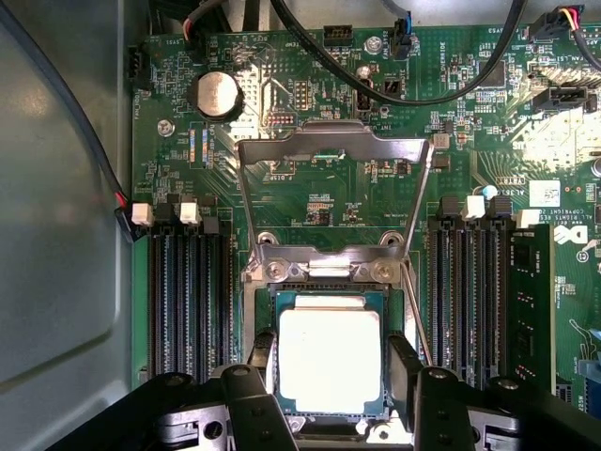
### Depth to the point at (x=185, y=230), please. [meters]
0.159 meters

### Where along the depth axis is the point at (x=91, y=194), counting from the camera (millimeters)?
145 millimeters

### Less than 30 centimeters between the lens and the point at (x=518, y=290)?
yes

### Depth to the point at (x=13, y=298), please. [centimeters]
10.8 centimeters

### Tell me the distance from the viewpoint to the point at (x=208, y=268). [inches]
6.5 inches

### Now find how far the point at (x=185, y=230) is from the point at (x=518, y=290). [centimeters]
14.1 centimeters

